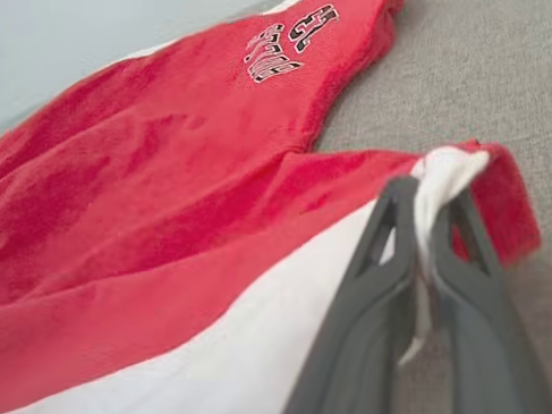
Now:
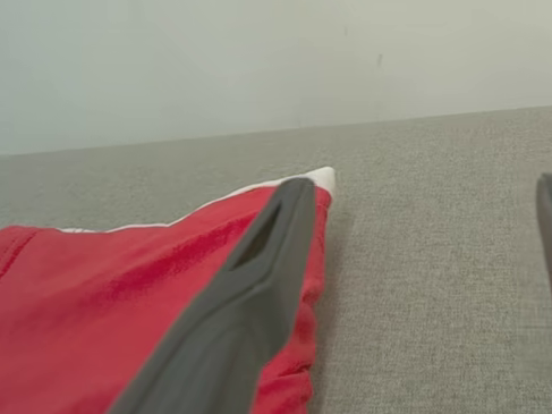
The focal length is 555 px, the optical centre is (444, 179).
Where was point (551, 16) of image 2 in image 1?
out of view
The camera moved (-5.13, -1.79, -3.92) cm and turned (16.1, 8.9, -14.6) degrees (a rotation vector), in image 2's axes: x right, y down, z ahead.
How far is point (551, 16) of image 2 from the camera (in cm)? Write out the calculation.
Same point in image 1: out of view, so can't triangulate
Depth by eye ≈ 60.5 cm
